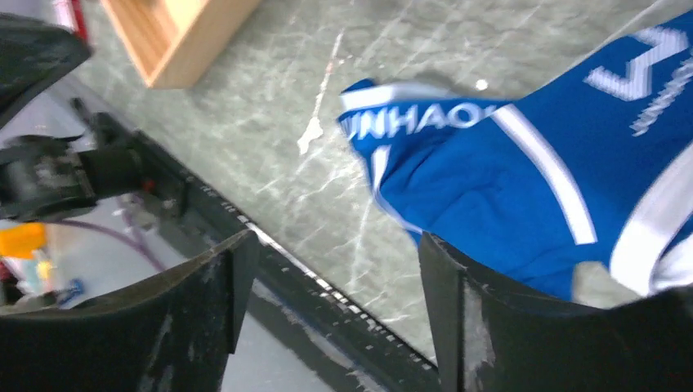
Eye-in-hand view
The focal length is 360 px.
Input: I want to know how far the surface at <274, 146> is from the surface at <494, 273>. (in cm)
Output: 28.3 cm
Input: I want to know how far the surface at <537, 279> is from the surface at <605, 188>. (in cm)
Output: 7.5 cm
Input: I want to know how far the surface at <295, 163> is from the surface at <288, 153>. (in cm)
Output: 1.3 cm
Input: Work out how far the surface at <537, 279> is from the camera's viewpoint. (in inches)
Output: 9.2 in
